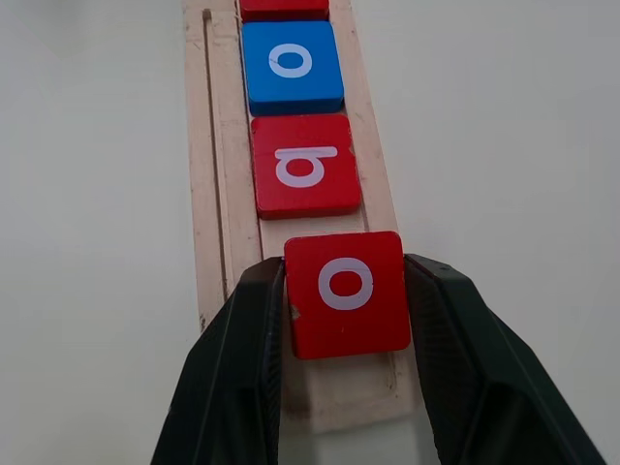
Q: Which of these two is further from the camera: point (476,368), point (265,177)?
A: Point (265,177) is the more distant one.
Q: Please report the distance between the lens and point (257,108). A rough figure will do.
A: 5 in from the camera.
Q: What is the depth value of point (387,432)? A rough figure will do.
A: The camera is 4 in from point (387,432).
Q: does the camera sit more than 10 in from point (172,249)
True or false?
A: false
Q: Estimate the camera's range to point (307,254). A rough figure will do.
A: Around 4 in.
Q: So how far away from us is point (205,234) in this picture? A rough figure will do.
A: I'd say 4 in.
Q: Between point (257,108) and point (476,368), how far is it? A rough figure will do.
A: My estimate is 4 in.
